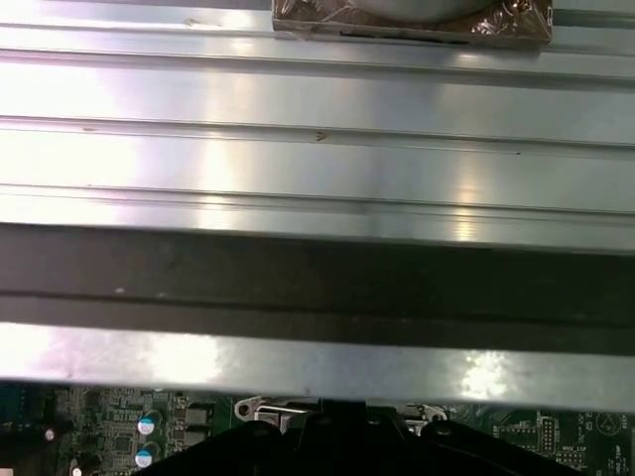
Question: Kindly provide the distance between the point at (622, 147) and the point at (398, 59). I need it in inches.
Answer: approx 5.6in

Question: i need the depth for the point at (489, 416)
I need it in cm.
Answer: Roughly 19.0cm.

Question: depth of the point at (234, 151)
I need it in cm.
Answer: I'd say 23.0cm.

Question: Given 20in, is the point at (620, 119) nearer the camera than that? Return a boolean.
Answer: true

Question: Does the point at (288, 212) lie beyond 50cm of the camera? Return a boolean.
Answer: false

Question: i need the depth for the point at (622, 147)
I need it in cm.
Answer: Around 22.9cm.

